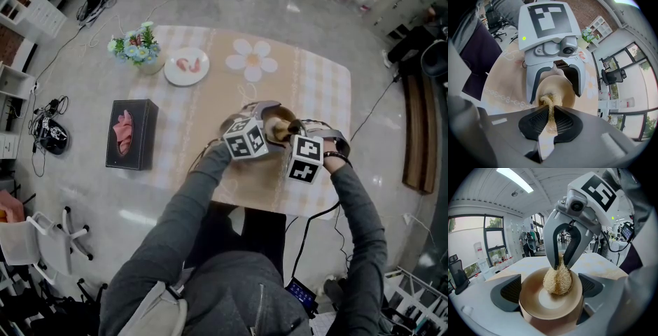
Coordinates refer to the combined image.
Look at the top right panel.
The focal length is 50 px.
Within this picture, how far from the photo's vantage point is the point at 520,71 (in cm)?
16.3

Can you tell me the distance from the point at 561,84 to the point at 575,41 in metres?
0.124

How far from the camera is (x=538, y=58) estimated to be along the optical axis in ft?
0.350

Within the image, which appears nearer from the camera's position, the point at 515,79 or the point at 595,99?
the point at 515,79

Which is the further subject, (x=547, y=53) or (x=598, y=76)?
(x=598, y=76)

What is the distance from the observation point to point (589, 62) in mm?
351

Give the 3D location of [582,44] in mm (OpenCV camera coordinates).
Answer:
(241, -307, 307)

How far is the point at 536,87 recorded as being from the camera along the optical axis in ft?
0.407

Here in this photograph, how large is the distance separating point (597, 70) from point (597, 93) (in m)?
2.541

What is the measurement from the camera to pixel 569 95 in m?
0.145

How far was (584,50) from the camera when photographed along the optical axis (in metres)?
0.372

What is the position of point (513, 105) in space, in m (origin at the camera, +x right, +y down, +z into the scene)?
(-0.129, 0.077, 0.128)

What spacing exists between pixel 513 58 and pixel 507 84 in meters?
0.108

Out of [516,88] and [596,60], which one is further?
[596,60]

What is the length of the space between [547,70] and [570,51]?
0.238 ft

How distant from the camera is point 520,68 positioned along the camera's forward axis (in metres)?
0.165

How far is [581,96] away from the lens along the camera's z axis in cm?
23.0
